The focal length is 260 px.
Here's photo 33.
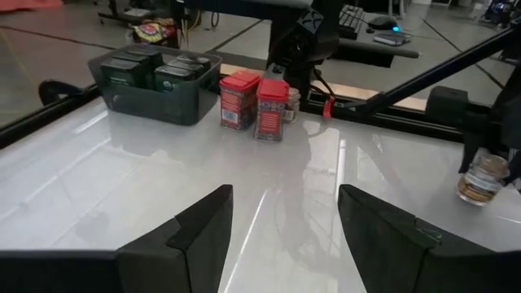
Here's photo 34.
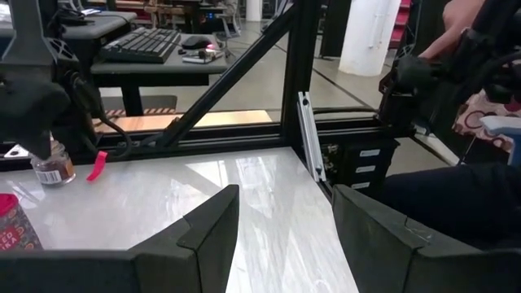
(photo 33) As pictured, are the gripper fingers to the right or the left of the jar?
left
